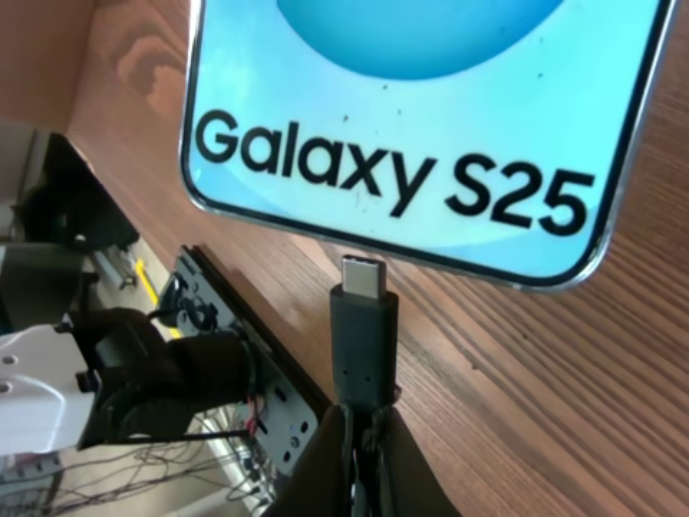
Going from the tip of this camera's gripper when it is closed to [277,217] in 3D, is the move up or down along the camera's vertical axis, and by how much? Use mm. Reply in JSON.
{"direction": "up", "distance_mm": 41}

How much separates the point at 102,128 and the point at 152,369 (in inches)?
18.41

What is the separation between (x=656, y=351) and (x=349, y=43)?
0.244 m

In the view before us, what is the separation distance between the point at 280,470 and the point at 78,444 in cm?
14.7

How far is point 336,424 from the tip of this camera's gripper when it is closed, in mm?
15

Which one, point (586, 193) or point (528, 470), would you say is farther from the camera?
point (528, 470)

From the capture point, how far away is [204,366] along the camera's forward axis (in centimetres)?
36.0

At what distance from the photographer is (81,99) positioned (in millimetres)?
696

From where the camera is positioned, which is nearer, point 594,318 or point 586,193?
point 586,193

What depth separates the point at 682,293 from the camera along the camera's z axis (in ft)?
0.740

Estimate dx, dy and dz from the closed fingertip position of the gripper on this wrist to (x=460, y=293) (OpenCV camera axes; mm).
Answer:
(73, -11, 210)

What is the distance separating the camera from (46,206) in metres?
2.098

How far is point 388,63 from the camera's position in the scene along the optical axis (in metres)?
0.067

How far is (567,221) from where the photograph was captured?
6.1 centimetres

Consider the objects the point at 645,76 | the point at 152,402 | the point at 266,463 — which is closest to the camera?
the point at 645,76

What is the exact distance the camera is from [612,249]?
24.6 cm

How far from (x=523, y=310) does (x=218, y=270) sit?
30.9 cm

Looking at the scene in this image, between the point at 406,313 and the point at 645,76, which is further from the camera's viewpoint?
the point at 406,313

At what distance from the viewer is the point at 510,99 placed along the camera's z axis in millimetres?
62

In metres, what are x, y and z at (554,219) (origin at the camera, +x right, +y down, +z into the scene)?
(0.028, -0.005, 0.062)

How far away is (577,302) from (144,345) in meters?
0.279

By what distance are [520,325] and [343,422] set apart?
0.225 m

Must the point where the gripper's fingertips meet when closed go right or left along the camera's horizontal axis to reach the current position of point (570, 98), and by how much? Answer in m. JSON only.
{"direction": "right", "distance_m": 0.025}

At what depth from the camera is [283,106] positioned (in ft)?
0.243

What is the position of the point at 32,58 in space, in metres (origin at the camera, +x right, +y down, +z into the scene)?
(-0.428, -0.275, 0.652)

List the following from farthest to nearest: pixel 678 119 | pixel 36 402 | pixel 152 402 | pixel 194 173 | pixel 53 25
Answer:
pixel 53 25, pixel 152 402, pixel 36 402, pixel 678 119, pixel 194 173

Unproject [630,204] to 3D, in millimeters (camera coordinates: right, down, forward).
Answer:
(153, -29, 240)
